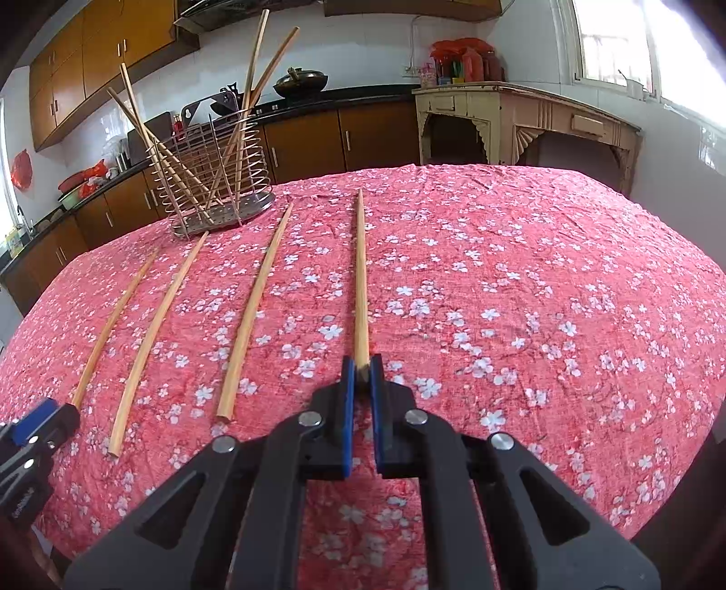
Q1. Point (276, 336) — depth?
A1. 0.153 meters.

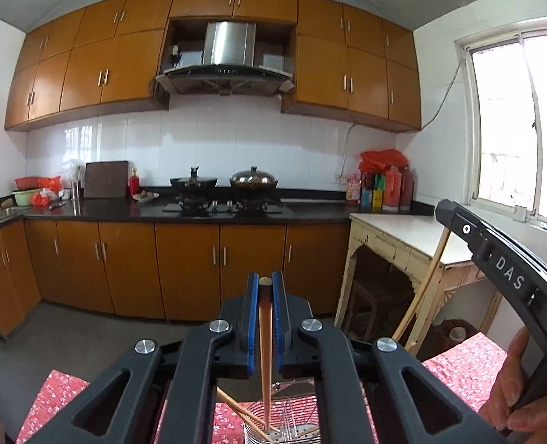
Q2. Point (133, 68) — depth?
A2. 1.113 meters.

